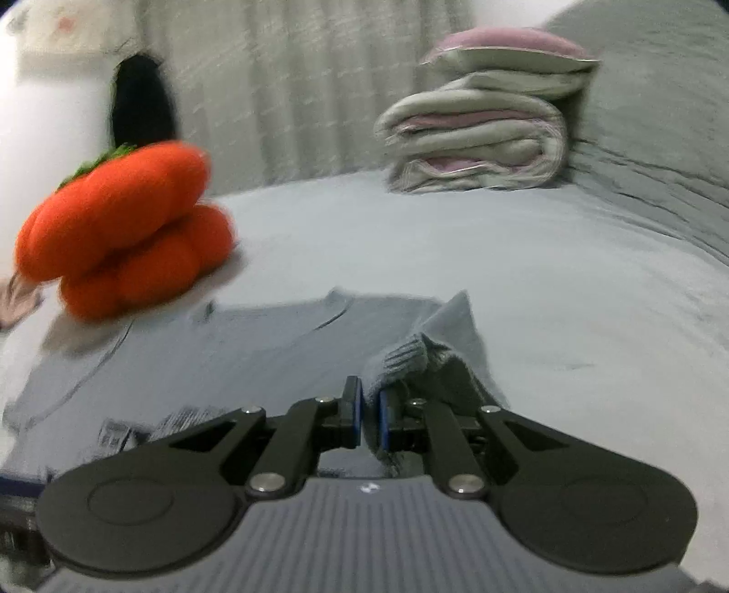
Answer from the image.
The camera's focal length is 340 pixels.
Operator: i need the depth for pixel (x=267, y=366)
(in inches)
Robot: 11.0 inches
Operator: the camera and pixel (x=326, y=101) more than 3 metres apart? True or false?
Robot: False
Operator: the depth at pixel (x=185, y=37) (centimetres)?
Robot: 156.2 centimetres
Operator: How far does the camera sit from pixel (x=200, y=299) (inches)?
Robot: 17.1 inches
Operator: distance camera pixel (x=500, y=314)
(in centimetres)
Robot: 30.3 centimetres
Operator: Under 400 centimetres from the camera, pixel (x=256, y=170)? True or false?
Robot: True
